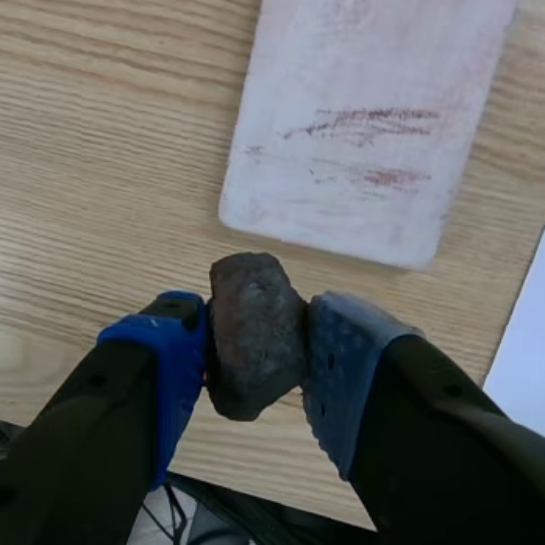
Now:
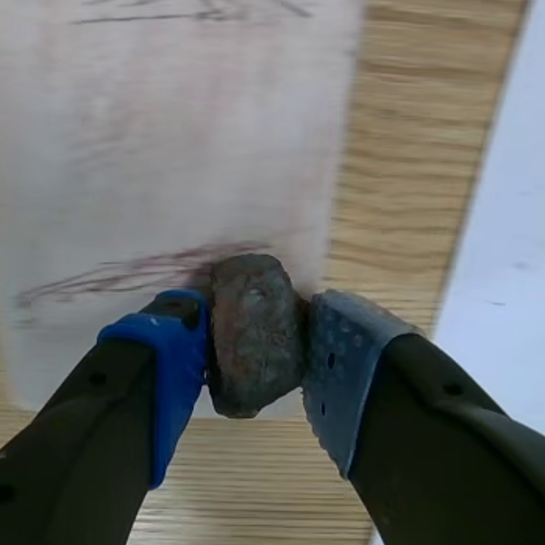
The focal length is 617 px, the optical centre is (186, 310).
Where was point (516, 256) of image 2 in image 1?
out of view
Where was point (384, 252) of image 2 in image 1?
[514, 160]
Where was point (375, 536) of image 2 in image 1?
hidden
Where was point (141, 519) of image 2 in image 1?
hidden
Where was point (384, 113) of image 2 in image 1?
[529, 52]
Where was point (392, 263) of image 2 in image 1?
[519, 171]
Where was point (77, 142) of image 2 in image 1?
[324, 23]
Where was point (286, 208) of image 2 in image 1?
[454, 91]
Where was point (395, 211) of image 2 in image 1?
[527, 129]
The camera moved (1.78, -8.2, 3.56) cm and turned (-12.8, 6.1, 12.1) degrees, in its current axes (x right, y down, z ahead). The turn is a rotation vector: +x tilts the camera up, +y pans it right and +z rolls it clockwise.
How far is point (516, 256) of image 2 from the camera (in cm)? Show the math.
In image 1: out of view, so can't triangulate
Estimated depth ~ 12.6 cm
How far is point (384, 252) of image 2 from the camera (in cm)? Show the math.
In image 1: (514, 160)
Lens distortion: small
Corrected for the turn = (514, 160) rotated by (12.8, -6.1, -12.1) degrees = (406, -49)
Disparity in y = -49 - 252 = -301 px
Pixels from centre = -49 - 310 = -359 px
Depth = (focal length * move down - pixels from centre * move ahead) / disparity = (617 * (-8.2) - (-359) * 3.56) / (-301) = (-5059.4 - (-1278.04)) / (-301) = -3781.36 / (-301) = 12.6 cm
